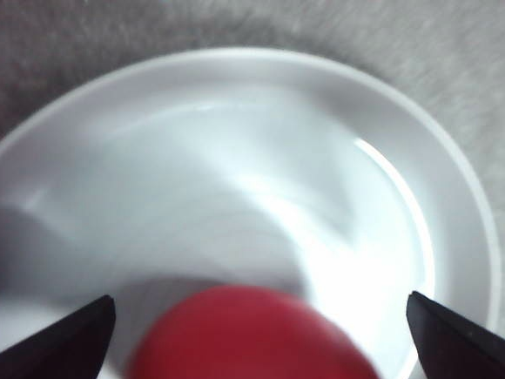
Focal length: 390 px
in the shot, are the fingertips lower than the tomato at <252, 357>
No.

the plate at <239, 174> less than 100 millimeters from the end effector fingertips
yes

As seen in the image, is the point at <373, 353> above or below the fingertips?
The point at <373, 353> appears below the fingertips in the image.

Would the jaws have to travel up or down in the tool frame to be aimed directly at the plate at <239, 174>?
It's up.

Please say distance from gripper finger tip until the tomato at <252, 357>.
I'd put it at 23 millimeters.

